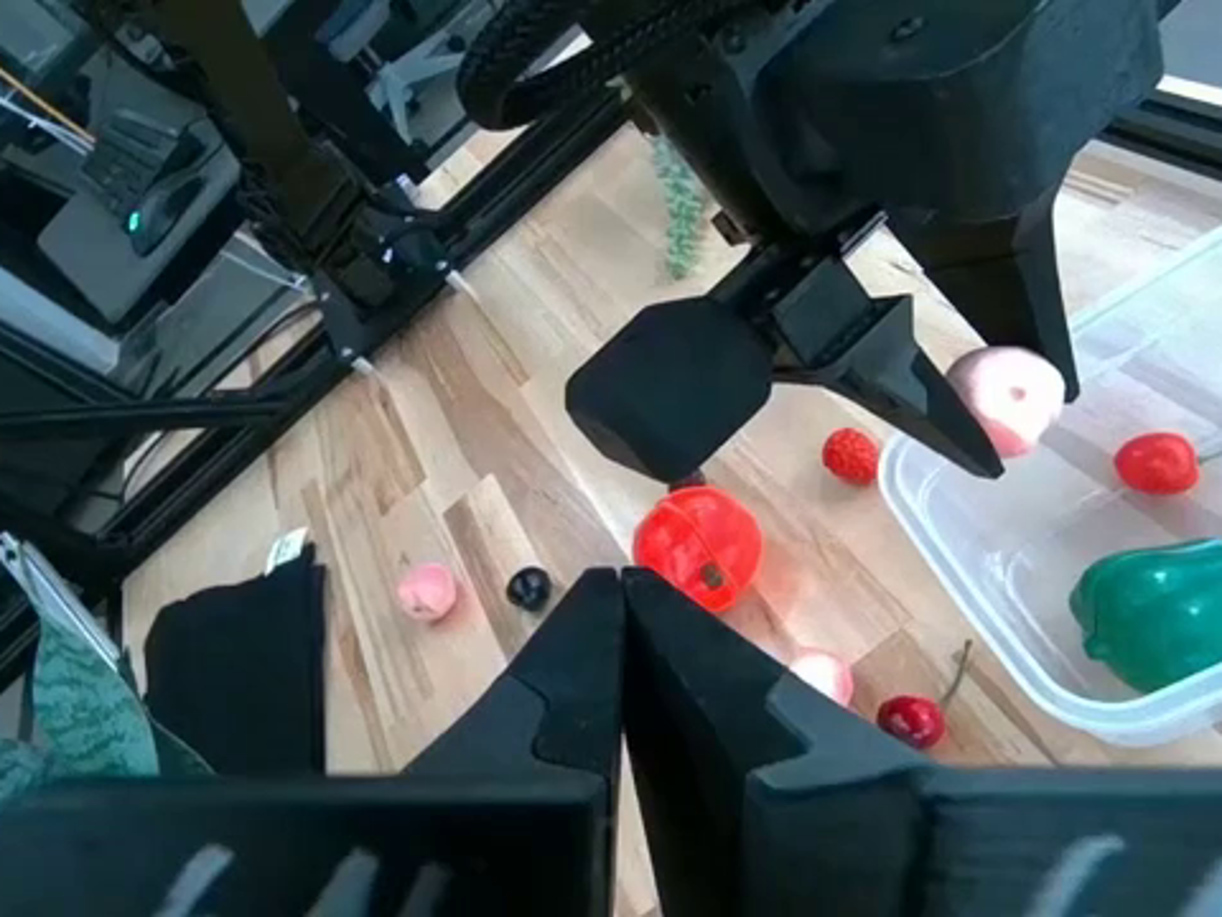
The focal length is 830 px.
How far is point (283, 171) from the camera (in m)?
0.575
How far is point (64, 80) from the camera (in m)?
2.772
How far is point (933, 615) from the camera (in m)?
0.344
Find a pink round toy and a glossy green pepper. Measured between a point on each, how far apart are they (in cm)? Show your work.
Pink round toy: pixel (1004, 380), depth ~ 23.3 cm
Glossy green pepper: pixel (1174, 602), depth ~ 26.1 cm
Offset across the image ~ 9.8 cm
Depth offset = 26.1 - 23.3 = 2.8 cm
Distance = sqrt(offset across the image**2 + depth offset**2) = sqrt(9.8**2 + 2.8**2) = 10.2 cm
